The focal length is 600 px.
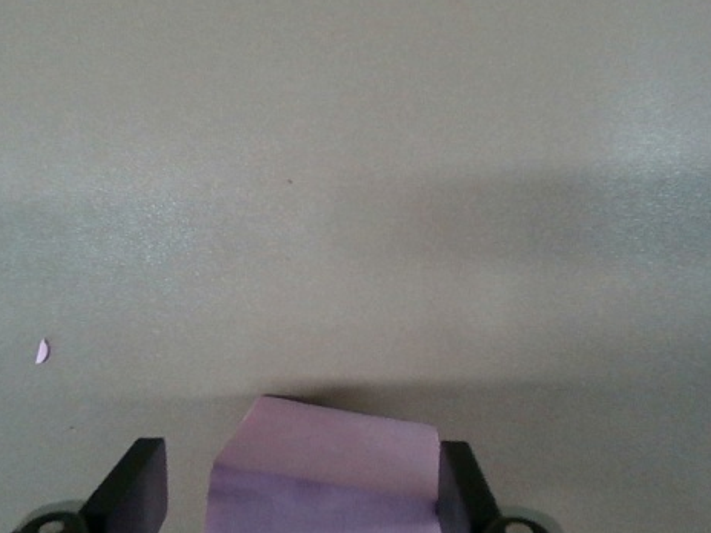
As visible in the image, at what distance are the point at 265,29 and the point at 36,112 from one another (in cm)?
8.9

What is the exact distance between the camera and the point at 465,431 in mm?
210

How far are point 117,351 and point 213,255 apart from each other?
51 mm

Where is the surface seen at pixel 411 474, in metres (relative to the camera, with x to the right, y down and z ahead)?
(0.015, 0.057, 0.165)

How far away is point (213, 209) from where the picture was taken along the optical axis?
209 millimetres

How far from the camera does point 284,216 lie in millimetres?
207

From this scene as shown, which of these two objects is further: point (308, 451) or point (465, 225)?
point (465, 225)

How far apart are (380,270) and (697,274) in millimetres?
107

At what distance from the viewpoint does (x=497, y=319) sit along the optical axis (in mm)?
206

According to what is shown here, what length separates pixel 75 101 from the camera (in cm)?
20.8

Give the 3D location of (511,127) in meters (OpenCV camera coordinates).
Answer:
(0.052, -0.047, 0.201)

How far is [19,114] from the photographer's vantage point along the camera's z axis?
21.0 cm

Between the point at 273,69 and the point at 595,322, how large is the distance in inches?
5.54

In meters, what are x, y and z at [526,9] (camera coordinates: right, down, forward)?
(0.057, -0.086, 0.198)

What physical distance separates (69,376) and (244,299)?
7.2cm

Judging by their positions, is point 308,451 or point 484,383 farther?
point 484,383

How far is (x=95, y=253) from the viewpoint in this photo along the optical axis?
0.695 ft

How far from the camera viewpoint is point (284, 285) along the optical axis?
0.21 m

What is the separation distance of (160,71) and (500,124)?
4.72 inches

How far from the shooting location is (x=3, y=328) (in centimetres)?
21.6
